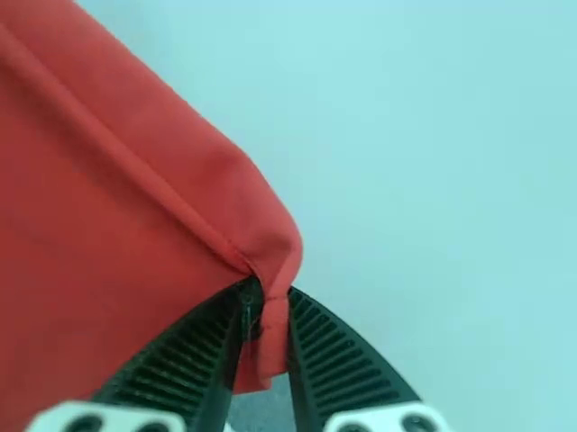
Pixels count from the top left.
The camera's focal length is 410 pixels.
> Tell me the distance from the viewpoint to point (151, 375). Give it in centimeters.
Looks like 8.6 centimeters.
